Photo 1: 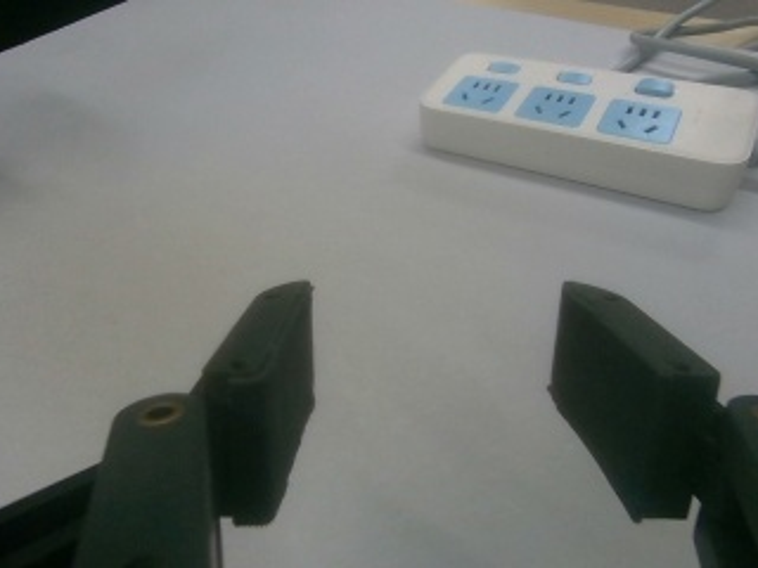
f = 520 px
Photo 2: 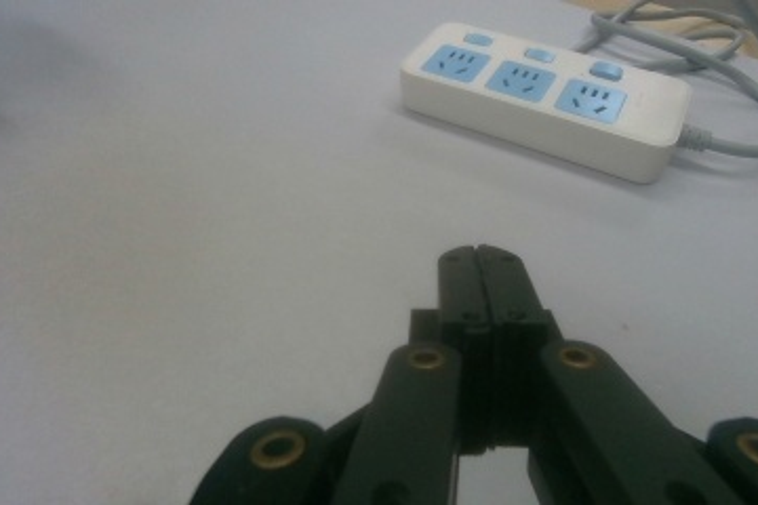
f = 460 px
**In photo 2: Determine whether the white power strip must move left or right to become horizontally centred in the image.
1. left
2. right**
1

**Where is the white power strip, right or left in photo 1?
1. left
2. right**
2

